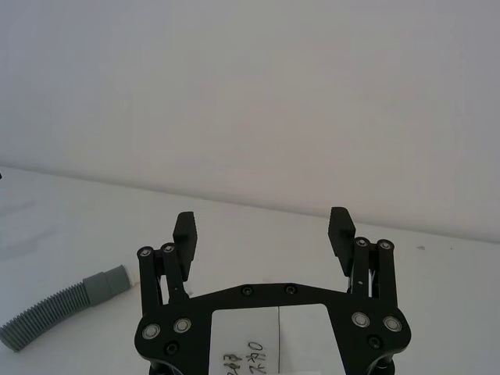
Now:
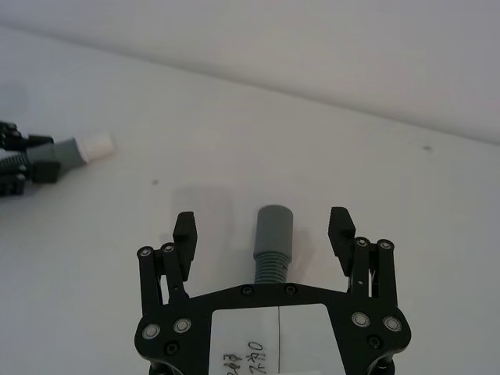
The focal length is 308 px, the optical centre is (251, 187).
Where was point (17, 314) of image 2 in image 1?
out of view
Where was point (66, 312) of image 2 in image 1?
out of view
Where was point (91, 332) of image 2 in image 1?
out of view
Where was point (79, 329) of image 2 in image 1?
out of view
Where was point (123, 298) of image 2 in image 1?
out of view
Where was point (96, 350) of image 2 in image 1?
out of view
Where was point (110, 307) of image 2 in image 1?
out of view
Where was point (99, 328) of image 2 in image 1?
out of view
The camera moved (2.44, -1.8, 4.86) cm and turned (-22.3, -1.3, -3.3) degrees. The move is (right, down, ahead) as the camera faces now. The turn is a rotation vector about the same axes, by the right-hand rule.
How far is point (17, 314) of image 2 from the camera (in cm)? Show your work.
Same point in image 1: out of view, so can't triangulate
Depth by eye: about 20.3 cm
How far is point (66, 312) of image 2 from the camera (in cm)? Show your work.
Same point in image 1: out of view, so can't triangulate
Depth by eye: about 20.6 cm
